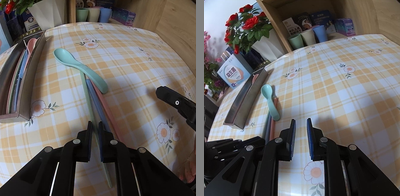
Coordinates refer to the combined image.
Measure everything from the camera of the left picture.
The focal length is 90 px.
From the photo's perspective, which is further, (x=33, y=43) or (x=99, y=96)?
(x=33, y=43)

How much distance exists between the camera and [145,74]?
0.192m

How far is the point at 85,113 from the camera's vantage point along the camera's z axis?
137 millimetres

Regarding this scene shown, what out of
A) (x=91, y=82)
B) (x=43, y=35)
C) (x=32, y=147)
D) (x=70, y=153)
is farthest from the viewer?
(x=43, y=35)

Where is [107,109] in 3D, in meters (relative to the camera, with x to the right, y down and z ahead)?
(0.015, 0.018, 0.142)

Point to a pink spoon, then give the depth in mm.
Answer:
[31,45], 181 mm

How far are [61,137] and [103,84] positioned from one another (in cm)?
11.0

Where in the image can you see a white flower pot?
(45, 13)

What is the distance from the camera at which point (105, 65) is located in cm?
19.0

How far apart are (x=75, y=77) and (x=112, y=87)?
7.2 centimetres

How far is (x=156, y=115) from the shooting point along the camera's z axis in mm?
147

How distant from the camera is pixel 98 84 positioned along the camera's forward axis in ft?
0.518

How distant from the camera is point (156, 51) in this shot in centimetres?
27.6

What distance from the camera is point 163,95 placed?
107mm

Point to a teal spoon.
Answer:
[78, 66]

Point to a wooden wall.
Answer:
(185, 37)

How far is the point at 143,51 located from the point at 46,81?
287 mm

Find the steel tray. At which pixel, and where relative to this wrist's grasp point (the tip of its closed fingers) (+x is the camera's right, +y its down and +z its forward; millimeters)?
(30, 84), offset (-119, -64, 8)

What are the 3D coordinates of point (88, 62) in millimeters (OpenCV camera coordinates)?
(-20, -78, 190)

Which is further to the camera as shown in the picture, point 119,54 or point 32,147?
point 119,54

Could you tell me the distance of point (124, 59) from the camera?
0.210m

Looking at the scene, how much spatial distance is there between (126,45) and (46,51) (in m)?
0.237
